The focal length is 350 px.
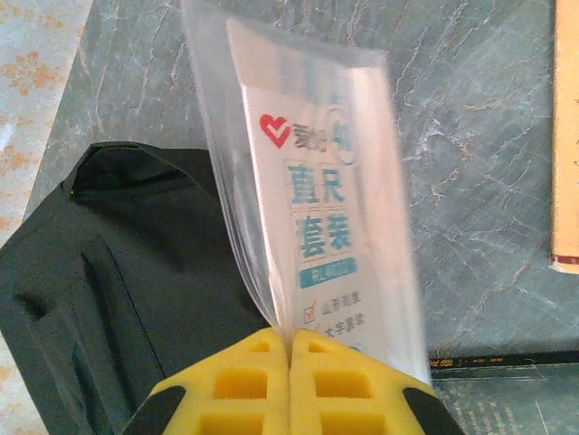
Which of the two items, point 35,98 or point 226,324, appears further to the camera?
point 35,98

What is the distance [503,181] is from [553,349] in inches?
4.11

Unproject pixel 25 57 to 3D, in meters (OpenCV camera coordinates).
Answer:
(-0.302, -0.177, 0.395)

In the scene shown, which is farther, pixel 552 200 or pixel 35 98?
pixel 35 98

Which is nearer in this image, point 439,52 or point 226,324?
point 439,52

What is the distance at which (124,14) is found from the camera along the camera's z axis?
14.24 inches

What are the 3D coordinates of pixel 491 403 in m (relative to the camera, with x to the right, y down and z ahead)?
(0.124, 0.118, 0.219)

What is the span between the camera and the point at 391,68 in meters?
0.232

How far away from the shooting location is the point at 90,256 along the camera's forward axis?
1.012 ft

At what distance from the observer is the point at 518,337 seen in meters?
0.218

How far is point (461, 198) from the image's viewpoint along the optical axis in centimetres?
22.1

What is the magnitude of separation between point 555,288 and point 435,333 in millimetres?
78

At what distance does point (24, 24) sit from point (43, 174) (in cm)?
21.3

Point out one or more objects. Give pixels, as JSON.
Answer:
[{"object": "clear plastic packet", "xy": [330, 208]}]

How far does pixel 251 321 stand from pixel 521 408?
0.575 ft

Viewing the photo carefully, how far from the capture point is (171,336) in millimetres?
290

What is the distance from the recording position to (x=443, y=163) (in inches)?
8.76

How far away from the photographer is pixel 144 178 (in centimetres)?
31.5
